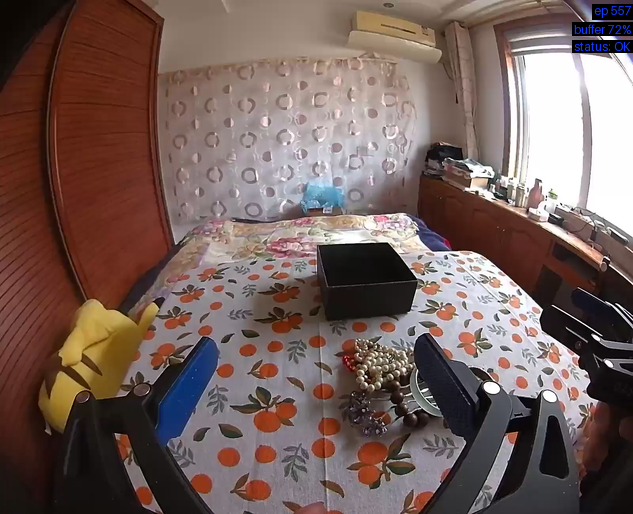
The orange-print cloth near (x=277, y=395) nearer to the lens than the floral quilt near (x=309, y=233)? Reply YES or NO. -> YES.
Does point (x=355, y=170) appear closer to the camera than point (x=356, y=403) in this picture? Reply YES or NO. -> NO.
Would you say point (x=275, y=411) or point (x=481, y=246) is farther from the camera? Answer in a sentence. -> Depth comparison of point (x=275, y=411) and point (x=481, y=246): the farther is point (x=481, y=246).
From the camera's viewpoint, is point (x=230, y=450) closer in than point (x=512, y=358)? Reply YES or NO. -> YES.
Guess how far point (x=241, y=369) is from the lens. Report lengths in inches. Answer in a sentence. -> The camera is separated from point (x=241, y=369) by 10.1 in.
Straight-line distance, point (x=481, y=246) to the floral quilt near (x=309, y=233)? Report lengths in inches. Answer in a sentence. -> The segment joining point (x=481, y=246) and the floral quilt near (x=309, y=233) has a length of 48.1 in.
